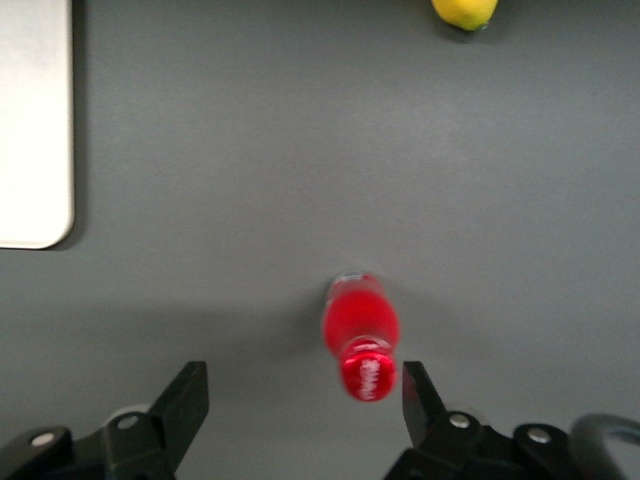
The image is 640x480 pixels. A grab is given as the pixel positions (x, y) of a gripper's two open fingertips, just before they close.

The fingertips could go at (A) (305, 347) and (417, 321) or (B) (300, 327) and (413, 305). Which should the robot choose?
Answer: A

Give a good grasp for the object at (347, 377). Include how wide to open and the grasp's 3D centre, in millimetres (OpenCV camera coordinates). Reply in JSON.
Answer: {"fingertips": [[296, 347], [432, 344]], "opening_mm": 76, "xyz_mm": [22, 59, 216]}

